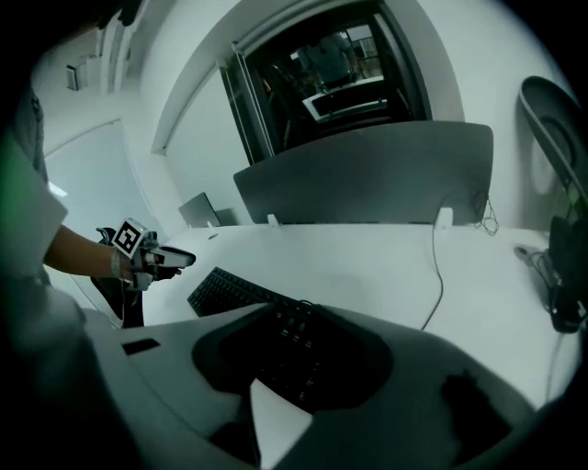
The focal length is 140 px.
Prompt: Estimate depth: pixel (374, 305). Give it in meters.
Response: 0.190

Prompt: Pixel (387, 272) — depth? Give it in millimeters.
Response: 233

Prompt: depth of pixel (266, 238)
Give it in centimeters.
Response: 50.3

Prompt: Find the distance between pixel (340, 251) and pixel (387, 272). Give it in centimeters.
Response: 12.0

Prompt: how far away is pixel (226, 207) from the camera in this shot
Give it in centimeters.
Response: 100.7

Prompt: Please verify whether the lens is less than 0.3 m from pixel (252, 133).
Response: No

